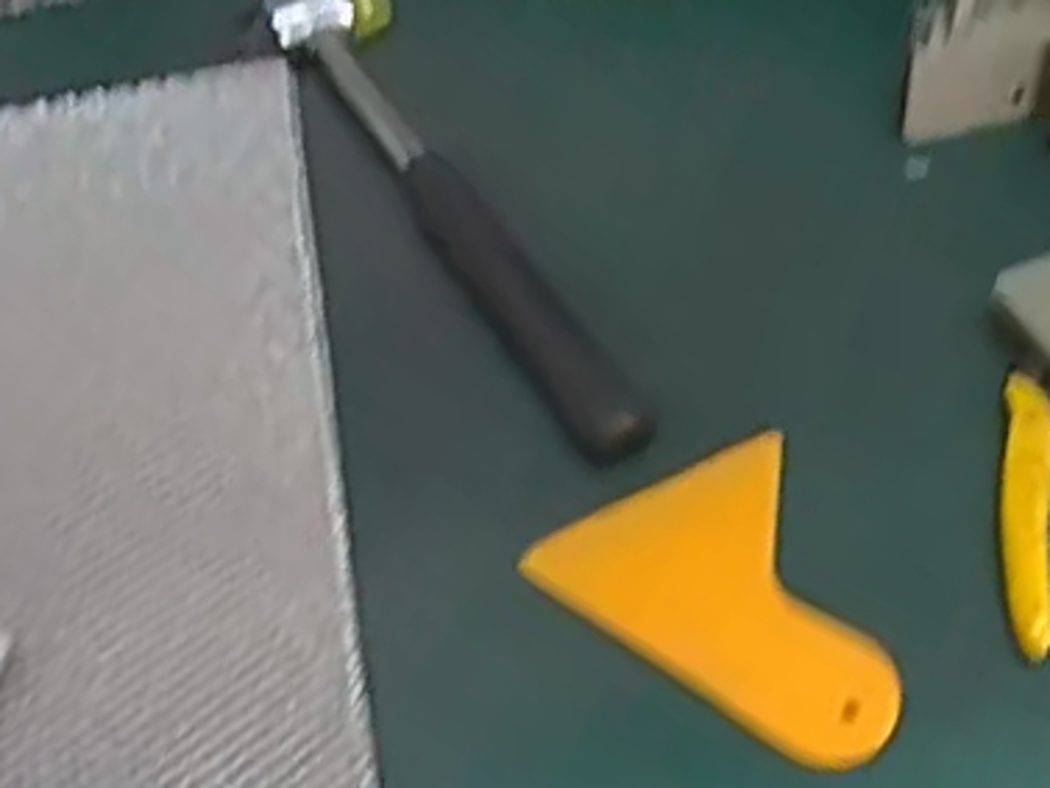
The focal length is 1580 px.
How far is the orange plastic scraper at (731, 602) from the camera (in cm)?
44.8
